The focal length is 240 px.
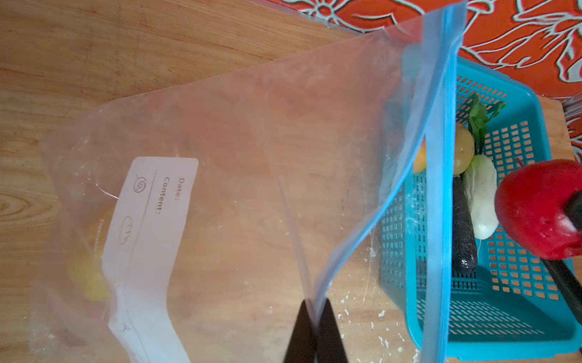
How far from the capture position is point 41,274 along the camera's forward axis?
266 millimetres

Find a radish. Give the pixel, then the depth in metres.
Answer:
(483, 199), 0.352 metres

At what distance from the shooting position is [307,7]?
1.389ft

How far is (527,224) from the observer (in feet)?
0.443

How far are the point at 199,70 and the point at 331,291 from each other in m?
0.343

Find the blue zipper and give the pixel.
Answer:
(437, 192)

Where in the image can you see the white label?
(152, 258)

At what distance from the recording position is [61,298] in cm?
26.5

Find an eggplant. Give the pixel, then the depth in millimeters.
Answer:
(462, 229), 342 millimeters

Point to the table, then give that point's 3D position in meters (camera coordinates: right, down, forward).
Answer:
(78, 45), at (-0.264, -0.160, 0.321)

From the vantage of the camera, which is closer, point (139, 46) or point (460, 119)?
point (139, 46)

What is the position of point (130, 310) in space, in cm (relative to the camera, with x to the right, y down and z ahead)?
(-16.9, 12.9, 27.4)

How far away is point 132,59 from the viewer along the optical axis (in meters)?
0.331

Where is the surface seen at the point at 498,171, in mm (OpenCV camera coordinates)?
(358, -16, 378)

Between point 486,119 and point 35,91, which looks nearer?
point 35,91

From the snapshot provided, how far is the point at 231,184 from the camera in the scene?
324 mm

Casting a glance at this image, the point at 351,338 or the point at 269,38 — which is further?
the point at 269,38

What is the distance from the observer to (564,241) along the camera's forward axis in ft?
0.416

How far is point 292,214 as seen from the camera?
33.2 cm

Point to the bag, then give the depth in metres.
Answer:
(243, 192), 0.325 metres

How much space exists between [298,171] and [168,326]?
229mm

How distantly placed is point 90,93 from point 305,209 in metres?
0.298

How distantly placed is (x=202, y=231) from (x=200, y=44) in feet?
0.825
